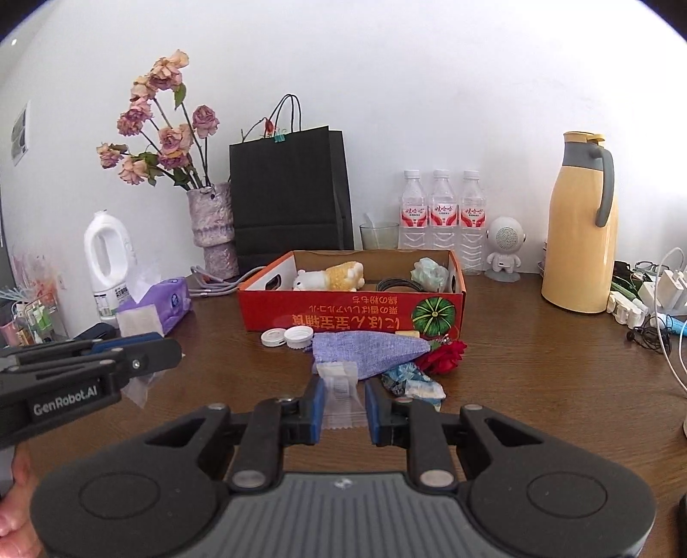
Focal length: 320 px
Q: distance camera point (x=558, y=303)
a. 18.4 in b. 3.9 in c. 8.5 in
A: a.
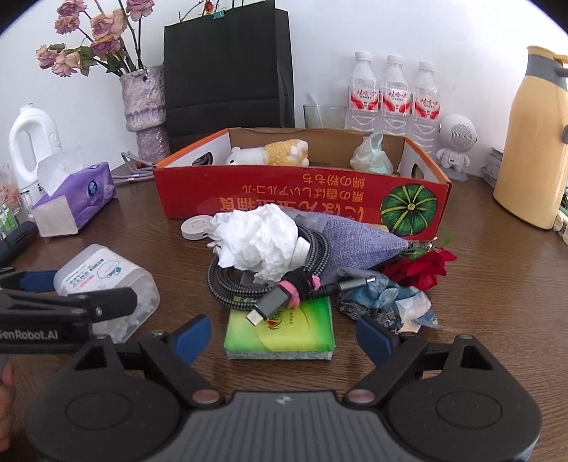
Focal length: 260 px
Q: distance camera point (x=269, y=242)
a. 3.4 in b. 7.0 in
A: b.
